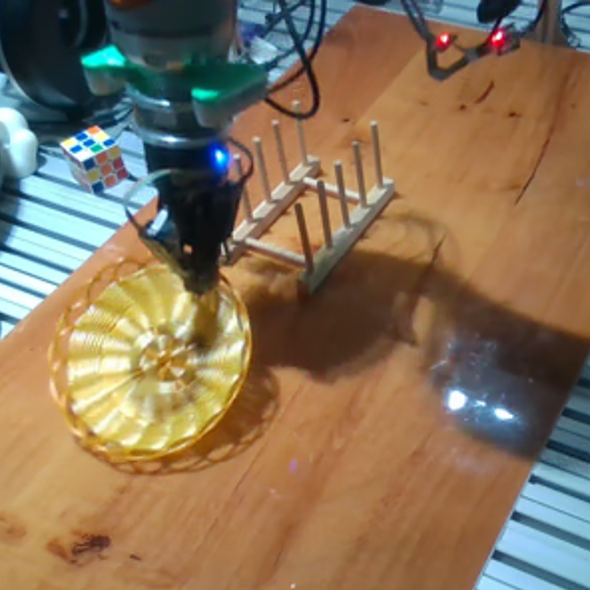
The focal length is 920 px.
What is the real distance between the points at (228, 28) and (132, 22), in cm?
7.8
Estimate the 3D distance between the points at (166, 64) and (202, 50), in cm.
3.1
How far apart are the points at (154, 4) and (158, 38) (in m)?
0.03
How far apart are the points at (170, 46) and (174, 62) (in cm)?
1.7
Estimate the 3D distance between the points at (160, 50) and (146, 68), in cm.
2.5
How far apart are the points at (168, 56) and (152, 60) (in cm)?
1.6
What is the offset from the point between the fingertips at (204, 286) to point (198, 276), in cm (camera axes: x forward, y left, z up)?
-2.7, 0.0, 0.8
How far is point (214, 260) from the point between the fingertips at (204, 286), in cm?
3.4
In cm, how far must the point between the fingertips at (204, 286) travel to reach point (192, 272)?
3.9
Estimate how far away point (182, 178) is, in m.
0.82
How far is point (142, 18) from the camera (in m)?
0.71
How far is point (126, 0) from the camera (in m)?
0.70
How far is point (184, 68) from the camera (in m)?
0.75
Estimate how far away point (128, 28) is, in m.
0.72
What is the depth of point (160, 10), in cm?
70.6
